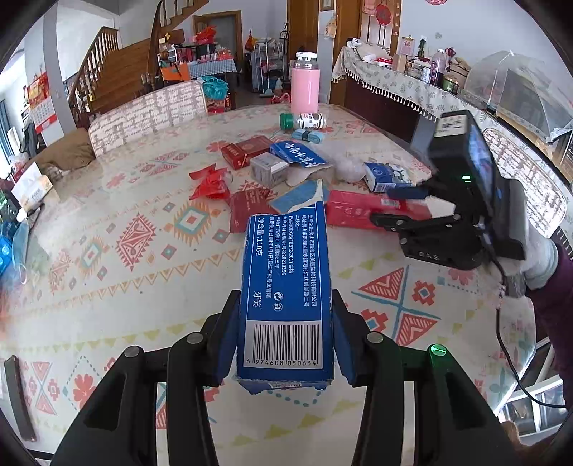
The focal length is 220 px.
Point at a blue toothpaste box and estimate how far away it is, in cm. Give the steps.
Location: (285, 322)
Opposite edges: (240, 299), (330, 296)
Size in pixels = √((330 − 240)² + (299 − 296)²) = 90 px
Actual size ≈ 4.5 cm
Depth = focal length × actual size / size in pixels = 220 × 4.5 / 90 = 11.0 cm
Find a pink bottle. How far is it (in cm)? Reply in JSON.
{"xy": [305, 81], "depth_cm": 41.6}
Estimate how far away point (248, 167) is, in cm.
36.2
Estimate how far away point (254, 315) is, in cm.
10.3
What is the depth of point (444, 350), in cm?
6.2
